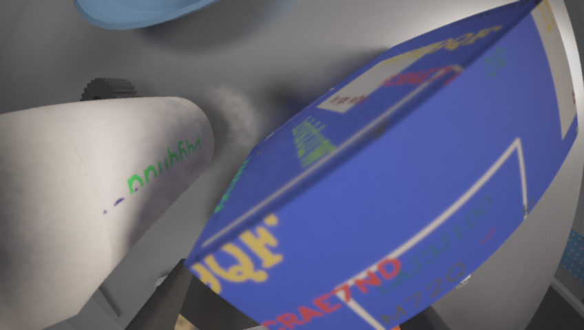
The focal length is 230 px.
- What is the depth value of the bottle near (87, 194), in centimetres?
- Roughly 3.1 centimetres
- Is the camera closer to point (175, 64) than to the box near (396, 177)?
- No
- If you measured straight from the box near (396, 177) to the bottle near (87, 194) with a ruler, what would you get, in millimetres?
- Roughly 52 millimetres
